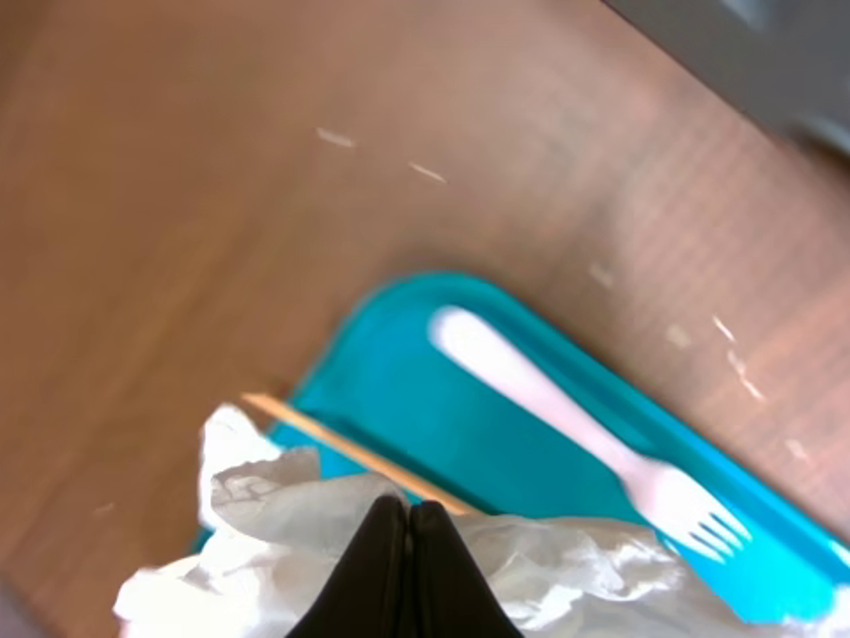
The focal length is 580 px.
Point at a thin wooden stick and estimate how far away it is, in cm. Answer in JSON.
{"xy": [262, 401], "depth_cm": 29.0}
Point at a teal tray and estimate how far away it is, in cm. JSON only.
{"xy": [385, 390], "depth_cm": 27.1}
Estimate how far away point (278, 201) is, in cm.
27.2
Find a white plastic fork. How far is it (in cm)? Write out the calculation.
Pixel: (677, 505)
Edge pixels: (433, 320), (736, 550)
Size in pixels = sqrt((736 - 433)^2 + (550 - 320)^2) = 380 px
Real size: about 16.4 cm
Depth = focal length * real size / size in pixels = 580 * 16.4 / 380 = 25.0 cm
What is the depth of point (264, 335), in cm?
28.5
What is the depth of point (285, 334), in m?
0.282
